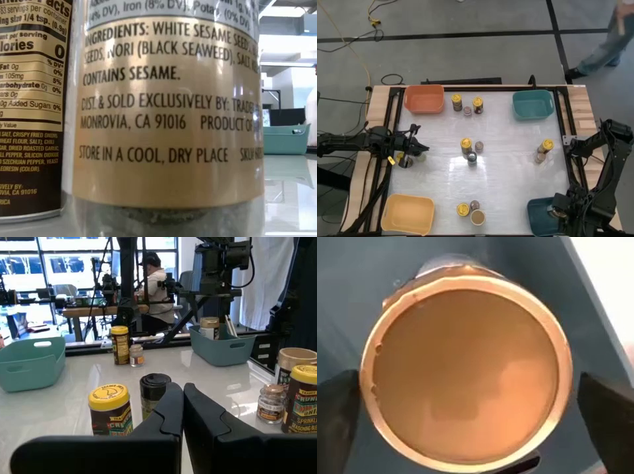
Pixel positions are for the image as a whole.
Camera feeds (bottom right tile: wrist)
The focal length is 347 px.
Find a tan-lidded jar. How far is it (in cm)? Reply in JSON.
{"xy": [463, 376], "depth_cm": 10.1}
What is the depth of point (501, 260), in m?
0.196
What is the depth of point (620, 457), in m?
0.086
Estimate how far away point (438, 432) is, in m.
0.103
